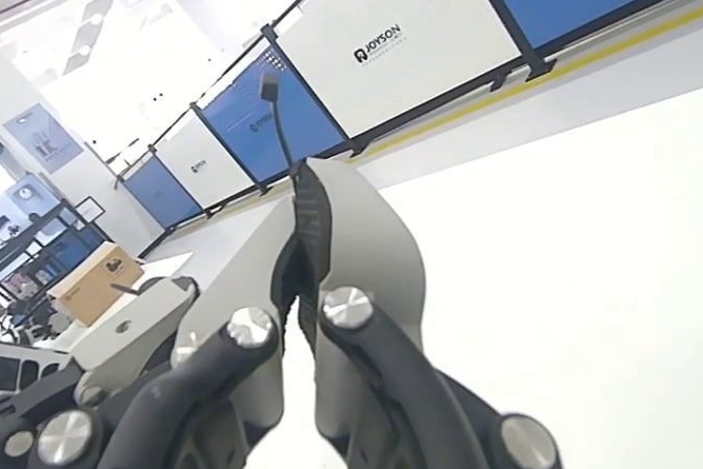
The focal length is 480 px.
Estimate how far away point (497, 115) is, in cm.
214.9
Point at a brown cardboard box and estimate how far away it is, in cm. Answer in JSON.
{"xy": [87, 295], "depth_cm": 158.0}
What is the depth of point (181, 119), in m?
3.815
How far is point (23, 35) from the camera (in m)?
6.284
